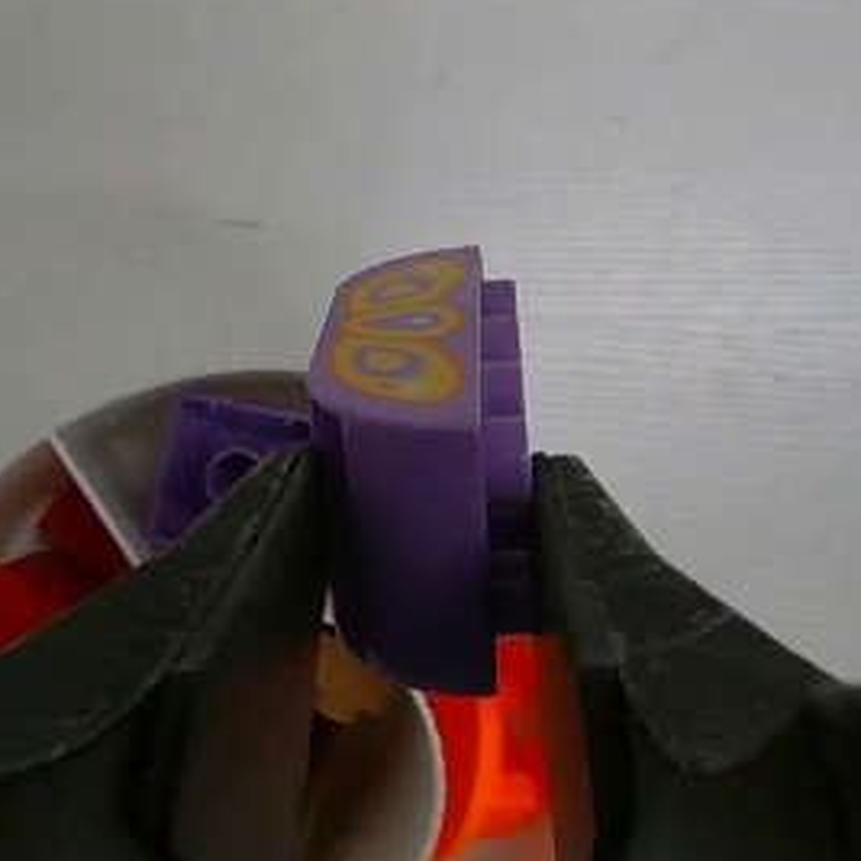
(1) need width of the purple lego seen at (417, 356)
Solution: 2.0 centimeters
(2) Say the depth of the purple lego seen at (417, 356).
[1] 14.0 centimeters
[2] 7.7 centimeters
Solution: 1
